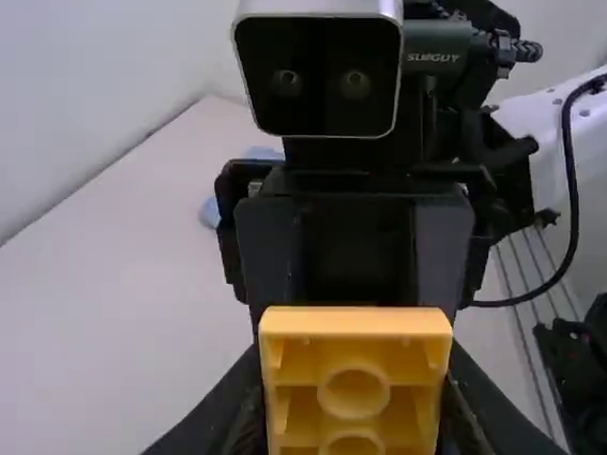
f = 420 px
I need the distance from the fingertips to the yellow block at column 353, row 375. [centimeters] 2.4
